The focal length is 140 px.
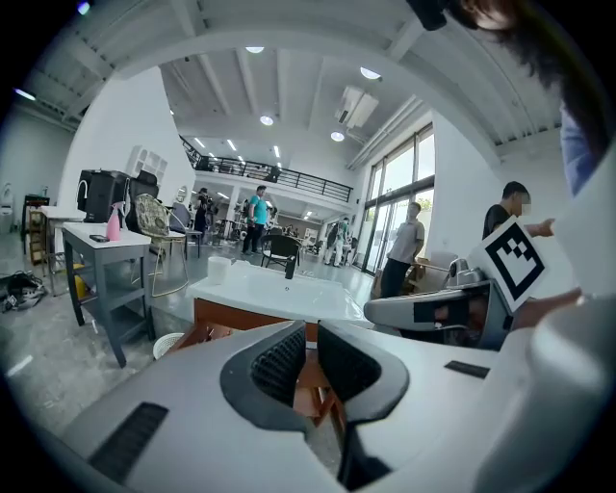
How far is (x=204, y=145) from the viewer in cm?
524.7

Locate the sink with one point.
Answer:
(280,292)

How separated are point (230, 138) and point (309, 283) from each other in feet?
25.045

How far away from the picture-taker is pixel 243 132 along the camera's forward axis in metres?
5.086

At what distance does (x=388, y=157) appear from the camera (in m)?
4.346

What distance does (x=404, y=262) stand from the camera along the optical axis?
176.0 cm

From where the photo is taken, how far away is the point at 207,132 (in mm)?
4756

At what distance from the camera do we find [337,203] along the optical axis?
6.153 meters

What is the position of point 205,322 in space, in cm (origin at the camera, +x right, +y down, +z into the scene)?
(-33.7, 23.3, 38.2)

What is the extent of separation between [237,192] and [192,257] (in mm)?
4627

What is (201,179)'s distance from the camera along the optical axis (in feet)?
17.490

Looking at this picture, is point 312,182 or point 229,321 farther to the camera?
point 312,182

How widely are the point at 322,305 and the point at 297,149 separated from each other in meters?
6.994

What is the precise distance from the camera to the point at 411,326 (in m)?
0.096

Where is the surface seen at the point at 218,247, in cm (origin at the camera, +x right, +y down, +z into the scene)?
(-219.5, -5.0, 313.4)

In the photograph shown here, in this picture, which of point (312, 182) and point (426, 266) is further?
point (312, 182)

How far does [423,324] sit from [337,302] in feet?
1.685

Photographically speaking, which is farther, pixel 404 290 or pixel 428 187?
pixel 428 187
